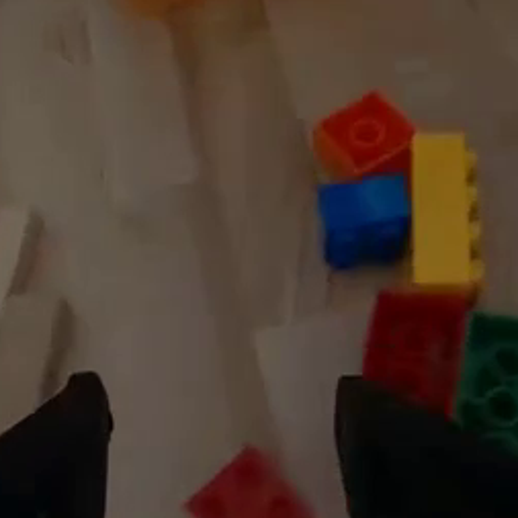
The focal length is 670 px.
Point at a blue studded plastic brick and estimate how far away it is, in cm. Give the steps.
Position in the image: (367, 205)
Edge pixels: (324, 228), (407, 216)
Size in the image = √((407 - 324)² + (228 - 216)²) = 84 px
True size ≈ 3.0 cm
Depth = focal length · true size / size in the image = 670 · 3.0 / 84 = 23.9 cm
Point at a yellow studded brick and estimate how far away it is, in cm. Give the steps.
Position in the image: (445, 263)
Edge pixels: (412, 209), (476, 209)
Size in the image = 476 - 412 = 64 px
True size ≈ 2.3 cm
Depth = focal length · true size / size in the image = 670 · 2.3 / 64 = 24.1 cm
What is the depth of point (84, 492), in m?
0.09
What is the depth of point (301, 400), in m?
0.26
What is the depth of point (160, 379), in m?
0.27
